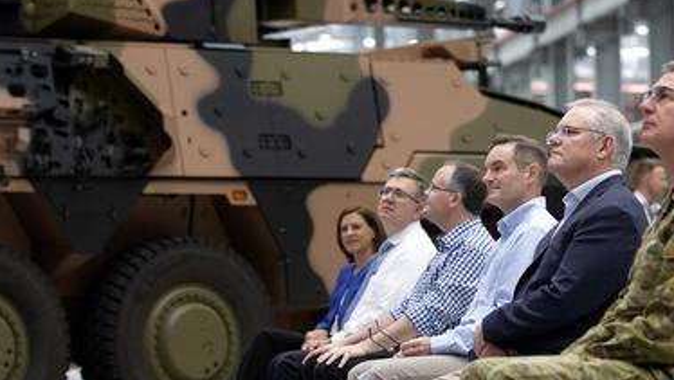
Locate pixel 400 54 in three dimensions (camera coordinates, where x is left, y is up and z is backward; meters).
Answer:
(-0.39, 0.83, -14.10)

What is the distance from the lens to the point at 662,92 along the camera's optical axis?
577cm

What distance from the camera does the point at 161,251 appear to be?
12566 mm

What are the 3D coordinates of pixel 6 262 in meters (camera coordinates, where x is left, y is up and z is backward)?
(1.71, -0.37, -11.93)

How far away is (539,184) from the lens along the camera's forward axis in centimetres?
739

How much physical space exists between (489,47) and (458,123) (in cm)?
107

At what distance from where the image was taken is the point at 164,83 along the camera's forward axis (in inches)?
501

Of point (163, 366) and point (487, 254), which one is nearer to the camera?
point (487, 254)

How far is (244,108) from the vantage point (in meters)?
13.0

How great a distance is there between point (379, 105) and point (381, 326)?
5.46m

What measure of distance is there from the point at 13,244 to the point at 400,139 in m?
2.44

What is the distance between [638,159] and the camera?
44.6ft

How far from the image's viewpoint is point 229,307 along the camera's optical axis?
41.7 ft

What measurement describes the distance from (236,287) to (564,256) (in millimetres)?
6508

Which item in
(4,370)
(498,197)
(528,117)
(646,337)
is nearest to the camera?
(646,337)

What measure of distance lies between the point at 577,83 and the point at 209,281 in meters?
15.6

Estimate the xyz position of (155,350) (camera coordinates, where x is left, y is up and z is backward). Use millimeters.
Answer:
(985, -873, -12494)

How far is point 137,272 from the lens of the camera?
12.4 metres

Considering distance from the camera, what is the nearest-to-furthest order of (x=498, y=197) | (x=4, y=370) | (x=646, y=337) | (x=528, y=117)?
1. (x=646, y=337)
2. (x=498, y=197)
3. (x=4, y=370)
4. (x=528, y=117)

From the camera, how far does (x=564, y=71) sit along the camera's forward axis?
27.9 m

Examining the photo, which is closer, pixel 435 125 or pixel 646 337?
pixel 646 337

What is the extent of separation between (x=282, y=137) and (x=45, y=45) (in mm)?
1549

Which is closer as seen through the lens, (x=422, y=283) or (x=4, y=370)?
(x=422, y=283)
